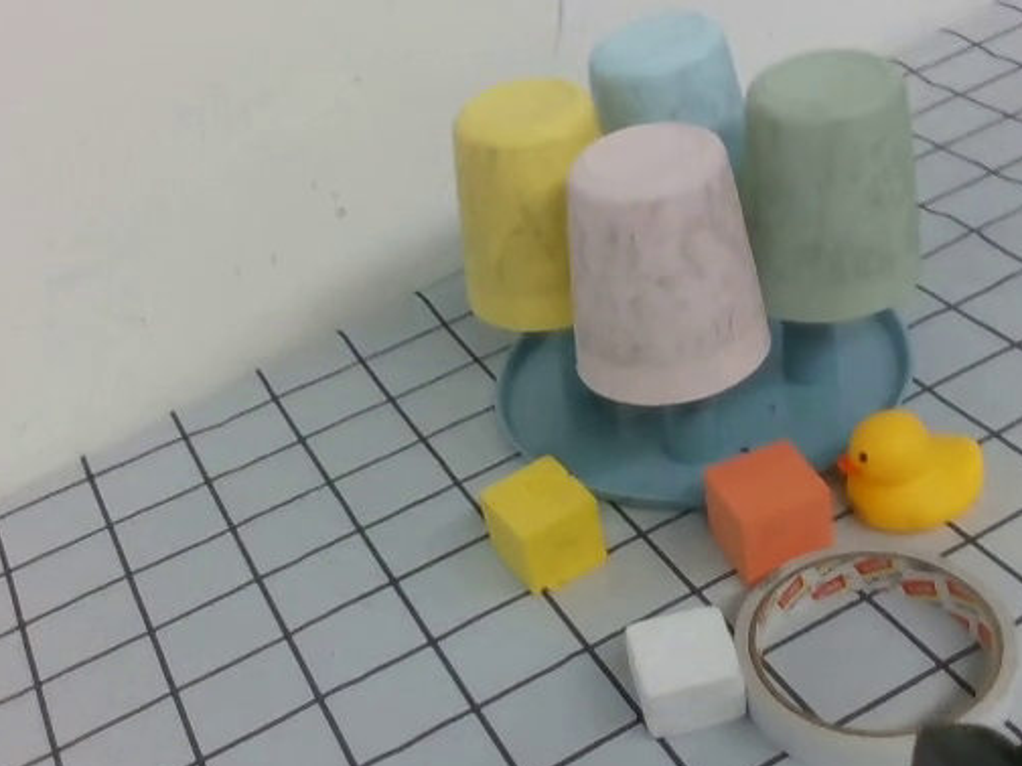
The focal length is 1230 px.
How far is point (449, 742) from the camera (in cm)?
45.0
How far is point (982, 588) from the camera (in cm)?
43.0
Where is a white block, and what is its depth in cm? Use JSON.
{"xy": [684, 663], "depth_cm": 41.7}
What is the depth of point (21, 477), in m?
0.617
